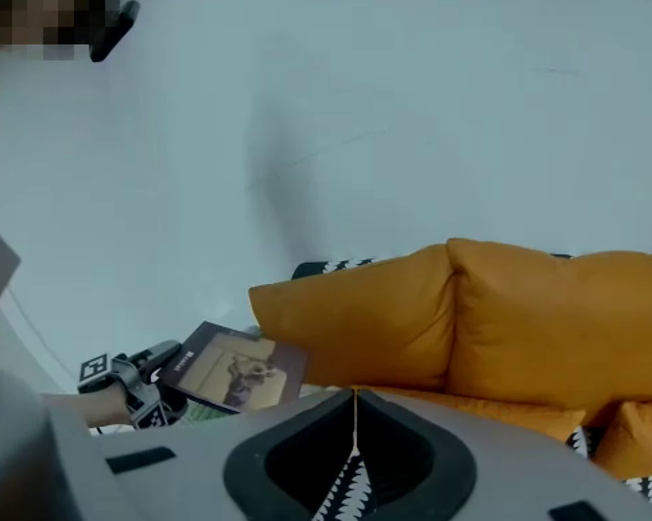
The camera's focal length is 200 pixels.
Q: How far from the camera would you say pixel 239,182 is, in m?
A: approx. 0.655 m
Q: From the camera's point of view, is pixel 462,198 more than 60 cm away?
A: no
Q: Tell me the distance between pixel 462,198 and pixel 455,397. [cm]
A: approx. 40.2 cm
